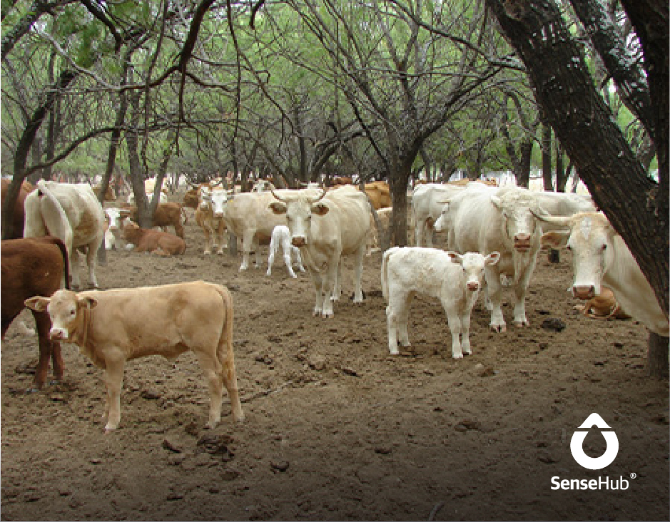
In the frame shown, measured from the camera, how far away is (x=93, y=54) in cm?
574

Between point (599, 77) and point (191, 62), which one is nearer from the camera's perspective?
point (599, 77)

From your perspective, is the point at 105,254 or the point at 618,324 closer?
the point at 618,324

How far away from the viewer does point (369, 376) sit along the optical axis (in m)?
5.64

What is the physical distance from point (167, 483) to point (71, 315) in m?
1.34

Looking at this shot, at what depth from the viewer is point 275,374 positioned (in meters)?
5.67

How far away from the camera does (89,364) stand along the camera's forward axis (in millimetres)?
5770

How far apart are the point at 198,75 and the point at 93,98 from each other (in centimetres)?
161

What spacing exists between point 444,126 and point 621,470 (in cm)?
932

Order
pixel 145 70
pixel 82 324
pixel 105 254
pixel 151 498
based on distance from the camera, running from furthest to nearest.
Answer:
pixel 105 254 → pixel 145 70 → pixel 82 324 → pixel 151 498

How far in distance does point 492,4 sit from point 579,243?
2.48 meters

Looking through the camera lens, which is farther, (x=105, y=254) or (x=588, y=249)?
(x=105, y=254)

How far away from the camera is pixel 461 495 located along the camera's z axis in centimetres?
350

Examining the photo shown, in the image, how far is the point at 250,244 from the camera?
40.8 ft

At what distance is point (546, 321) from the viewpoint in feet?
23.9

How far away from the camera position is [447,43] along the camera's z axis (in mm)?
10391

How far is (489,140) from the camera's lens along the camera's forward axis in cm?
1156

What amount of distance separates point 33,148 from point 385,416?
1052cm

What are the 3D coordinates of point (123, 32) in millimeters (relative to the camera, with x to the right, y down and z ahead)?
(-2218, -2393, 6188)

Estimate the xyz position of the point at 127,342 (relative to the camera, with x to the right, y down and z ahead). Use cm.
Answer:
(-150, 59, 429)

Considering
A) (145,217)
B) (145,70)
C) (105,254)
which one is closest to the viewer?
(145,70)

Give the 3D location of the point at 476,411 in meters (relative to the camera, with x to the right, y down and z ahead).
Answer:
(1.12, 1.20, 4.68)

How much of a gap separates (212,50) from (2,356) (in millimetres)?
4651
